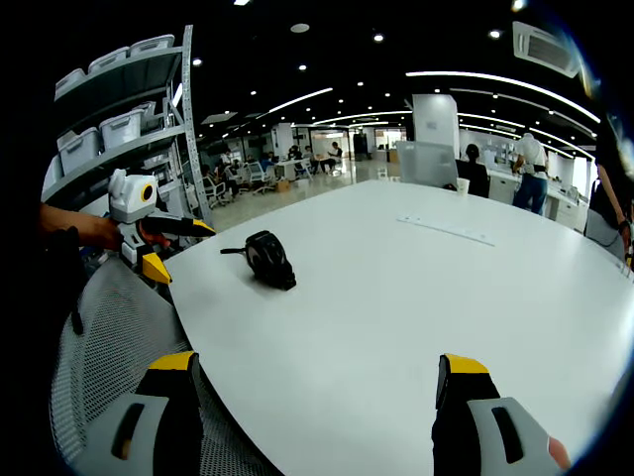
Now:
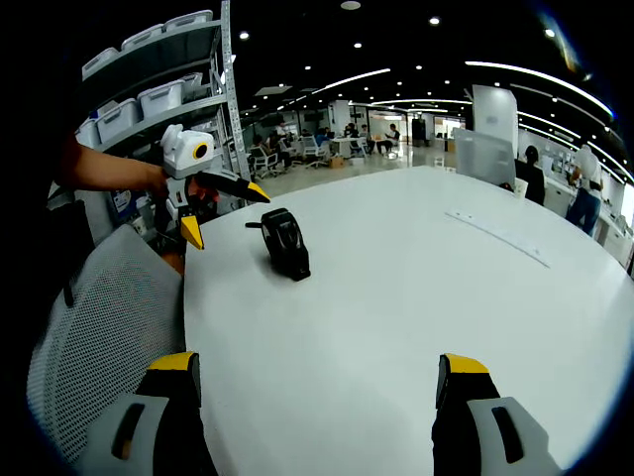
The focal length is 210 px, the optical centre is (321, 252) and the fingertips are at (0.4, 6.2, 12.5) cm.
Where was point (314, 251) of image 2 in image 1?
[295, 265]
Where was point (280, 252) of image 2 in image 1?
[269, 267]
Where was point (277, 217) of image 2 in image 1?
[262, 238]
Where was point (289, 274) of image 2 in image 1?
[278, 285]
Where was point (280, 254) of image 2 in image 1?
[269, 269]
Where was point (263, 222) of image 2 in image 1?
[248, 244]
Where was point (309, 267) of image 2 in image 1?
[295, 277]
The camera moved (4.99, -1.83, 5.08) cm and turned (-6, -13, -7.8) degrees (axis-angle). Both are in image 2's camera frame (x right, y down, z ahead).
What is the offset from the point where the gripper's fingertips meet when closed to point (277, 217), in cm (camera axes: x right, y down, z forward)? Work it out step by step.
In image 1: (262, 238)
Lens distortion: small
Without the rotation = (262, 238) rotated by (6, 13, 7.8) degrees = (314, 212)
Parallax in x = 314 − 277 = 37 px
Pixels from centre = 314 − 321 = -7 px
Depth = (focal length × move right − pixels from centre × move ahead) / parallax = (210 × 4.99 − (-7) × 5.08) / 37 = (1047.9 − (-35.56)) / 37 = 1083.46 / 37 = 29.3 cm
Right of the camera = (x − centre x) × depth / focal length = (277 − 321) × 29.3 / 210 = -6.1 cm
Down from the camera = (y − centre y) × depth / focal length = (217 − 252) × 29.3 / 210 = -4.9 cm
From the fingertips = (right, down, depth) − fingertips = (-6.1, -4.9, 29.3) − (0.4, 6.2, 12.5) = (-6.5, -11.1, 16.8) cm
Between the fingers? no
